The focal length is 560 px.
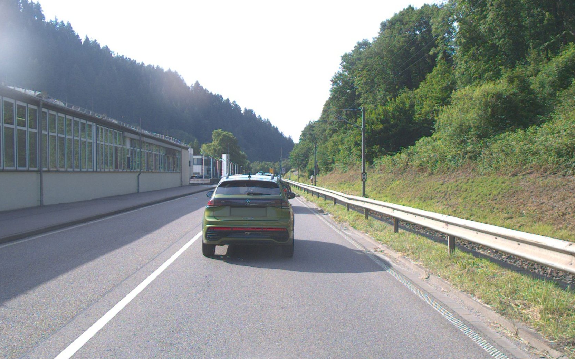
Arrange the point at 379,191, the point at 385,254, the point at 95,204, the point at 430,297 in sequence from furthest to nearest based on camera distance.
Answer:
the point at 379,191
the point at 95,204
the point at 385,254
the point at 430,297

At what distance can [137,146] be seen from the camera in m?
38.8

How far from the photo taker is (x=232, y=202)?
31.4 ft

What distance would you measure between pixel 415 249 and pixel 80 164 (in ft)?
67.1

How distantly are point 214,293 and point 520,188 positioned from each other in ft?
75.2

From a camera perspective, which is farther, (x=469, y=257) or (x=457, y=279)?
(x=469, y=257)

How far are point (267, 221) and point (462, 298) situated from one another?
3568 mm

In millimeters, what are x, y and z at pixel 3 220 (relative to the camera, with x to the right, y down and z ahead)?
(-8491, 1162, 16539)

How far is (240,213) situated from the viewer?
9.61 metres

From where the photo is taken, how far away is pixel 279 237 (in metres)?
9.51

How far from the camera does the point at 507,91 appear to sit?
40.7 meters

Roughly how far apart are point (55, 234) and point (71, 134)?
12.8 metres

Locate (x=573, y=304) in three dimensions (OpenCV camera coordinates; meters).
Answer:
(3.00, 1.25, 5.90)

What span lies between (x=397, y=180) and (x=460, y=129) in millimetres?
14016

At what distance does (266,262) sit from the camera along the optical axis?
9.98 metres

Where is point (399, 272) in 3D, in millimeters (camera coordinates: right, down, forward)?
(1801, 1431, 8999)

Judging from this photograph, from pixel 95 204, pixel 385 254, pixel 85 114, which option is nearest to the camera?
pixel 385 254

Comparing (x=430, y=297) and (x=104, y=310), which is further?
(x=430, y=297)

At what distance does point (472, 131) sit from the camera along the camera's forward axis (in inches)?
1557

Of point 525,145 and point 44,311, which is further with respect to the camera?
point 525,145

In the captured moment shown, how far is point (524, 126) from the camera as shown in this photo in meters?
40.7

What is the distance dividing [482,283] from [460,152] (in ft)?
115

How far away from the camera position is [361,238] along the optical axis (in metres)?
14.0
